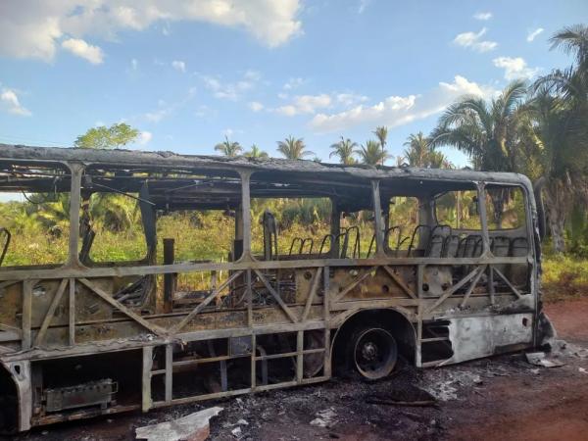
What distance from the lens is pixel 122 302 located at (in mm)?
4668

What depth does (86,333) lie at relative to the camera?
3.99 metres

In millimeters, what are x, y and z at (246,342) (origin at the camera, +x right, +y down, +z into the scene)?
(-513, 1316, 4578)

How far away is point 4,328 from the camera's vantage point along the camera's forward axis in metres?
3.67

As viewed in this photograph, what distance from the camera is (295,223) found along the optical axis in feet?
75.3

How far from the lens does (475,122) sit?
16906 millimetres

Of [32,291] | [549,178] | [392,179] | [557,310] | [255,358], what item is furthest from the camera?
[549,178]

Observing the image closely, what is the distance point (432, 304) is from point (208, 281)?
7.36 m

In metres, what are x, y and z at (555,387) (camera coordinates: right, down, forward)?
(3.18, 2.04, 5.17)

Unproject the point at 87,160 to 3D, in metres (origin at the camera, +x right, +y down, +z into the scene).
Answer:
(-1.95, -0.57, 4.01)

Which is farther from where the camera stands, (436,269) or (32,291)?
(436,269)

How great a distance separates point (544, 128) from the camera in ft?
49.0

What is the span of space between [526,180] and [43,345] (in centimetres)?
638

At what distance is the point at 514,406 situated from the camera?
465 cm

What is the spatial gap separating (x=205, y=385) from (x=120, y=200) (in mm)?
16875

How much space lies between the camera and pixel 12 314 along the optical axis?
3736 millimetres

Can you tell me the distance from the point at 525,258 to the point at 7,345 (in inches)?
249

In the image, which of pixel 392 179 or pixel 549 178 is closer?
pixel 392 179

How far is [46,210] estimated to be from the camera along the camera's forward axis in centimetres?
1934

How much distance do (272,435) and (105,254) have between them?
13.3 m

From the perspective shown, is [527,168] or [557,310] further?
[527,168]

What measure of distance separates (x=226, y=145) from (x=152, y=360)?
28763mm

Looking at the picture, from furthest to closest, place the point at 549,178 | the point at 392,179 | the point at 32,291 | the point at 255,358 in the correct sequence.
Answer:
the point at 549,178 > the point at 392,179 > the point at 255,358 > the point at 32,291
